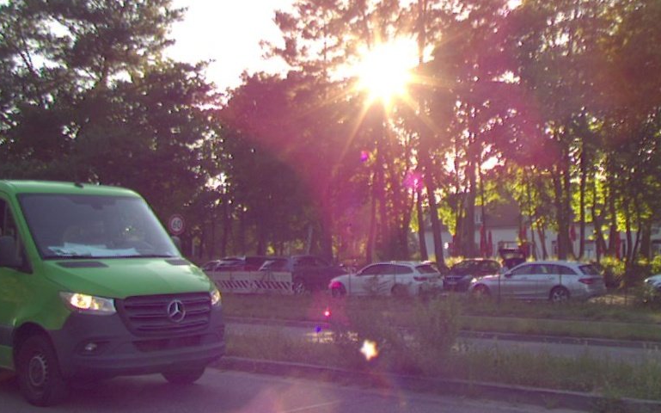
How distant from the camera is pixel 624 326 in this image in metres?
18.4

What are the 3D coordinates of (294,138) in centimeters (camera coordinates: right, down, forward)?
(-206, -369, 4879)

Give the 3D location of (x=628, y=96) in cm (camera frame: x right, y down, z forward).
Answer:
(1299, -463, 3746)

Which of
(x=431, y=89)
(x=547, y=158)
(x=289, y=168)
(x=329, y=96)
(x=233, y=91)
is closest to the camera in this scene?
(x=547, y=158)

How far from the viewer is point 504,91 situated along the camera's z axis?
3862cm

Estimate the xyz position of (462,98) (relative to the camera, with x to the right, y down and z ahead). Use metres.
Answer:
(6.08, -4.84, 39.84)

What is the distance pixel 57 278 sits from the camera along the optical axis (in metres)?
8.73

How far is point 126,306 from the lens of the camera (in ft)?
29.9

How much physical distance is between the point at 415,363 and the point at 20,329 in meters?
4.04

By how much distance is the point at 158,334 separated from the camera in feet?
30.2

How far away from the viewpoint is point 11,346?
28.6 feet

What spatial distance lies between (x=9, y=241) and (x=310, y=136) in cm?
4215

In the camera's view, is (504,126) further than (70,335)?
Yes

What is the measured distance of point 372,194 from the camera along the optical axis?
51.5 metres

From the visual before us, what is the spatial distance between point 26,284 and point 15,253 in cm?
69

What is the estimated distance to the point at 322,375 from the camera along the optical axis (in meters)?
9.68

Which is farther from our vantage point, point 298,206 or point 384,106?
point 298,206

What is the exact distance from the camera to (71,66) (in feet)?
108

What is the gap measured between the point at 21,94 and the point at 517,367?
92.8 ft

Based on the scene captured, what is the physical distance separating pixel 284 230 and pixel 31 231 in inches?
1704

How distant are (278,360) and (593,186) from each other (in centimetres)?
3875

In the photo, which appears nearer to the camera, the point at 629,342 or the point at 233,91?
the point at 629,342

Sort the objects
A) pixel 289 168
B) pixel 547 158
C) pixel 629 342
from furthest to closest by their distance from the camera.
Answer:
1. pixel 289 168
2. pixel 547 158
3. pixel 629 342
